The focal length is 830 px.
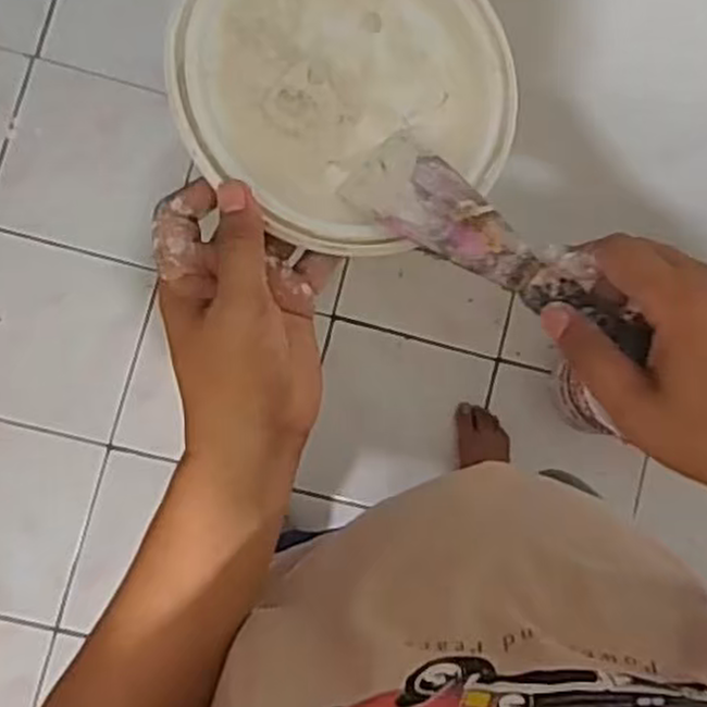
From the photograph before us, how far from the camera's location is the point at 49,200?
4.871 feet

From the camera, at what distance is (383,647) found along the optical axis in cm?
36.2

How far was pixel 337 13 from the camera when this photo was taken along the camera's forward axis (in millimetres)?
425

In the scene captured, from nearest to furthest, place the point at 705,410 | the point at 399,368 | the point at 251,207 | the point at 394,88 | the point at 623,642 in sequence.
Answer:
1. the point at 705,410
2. the point at 623,642
3. the point at 251,207
4. the point at 394,88
5. the point at 399,368

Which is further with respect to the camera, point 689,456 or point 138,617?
point 138,617

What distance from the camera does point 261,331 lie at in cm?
37.5

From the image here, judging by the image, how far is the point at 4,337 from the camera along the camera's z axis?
1475 millimetres

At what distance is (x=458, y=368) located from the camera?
1.448 m

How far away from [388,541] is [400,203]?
0.579 ft

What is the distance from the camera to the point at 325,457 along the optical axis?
1405mm

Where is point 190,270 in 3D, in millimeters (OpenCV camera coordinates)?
(-76, -40, 395)

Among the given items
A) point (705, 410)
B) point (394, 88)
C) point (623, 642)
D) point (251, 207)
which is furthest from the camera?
point (394, 88)

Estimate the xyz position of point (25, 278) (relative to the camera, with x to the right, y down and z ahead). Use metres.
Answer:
(-0.568, -0.131, 1.476)

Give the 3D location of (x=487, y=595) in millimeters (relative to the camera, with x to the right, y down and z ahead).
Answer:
(63, 112, 385)

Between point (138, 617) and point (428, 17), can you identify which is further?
point (428, 17)

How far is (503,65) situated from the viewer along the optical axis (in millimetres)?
442

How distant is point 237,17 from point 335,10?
0.051 meters

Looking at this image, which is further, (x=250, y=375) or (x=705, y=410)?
(x=250, y=375)

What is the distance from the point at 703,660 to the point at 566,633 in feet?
0.185

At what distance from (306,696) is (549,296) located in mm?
200

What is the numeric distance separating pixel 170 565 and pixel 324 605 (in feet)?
0.251

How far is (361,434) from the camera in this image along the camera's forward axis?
1.422 m

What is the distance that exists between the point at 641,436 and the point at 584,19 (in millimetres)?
344
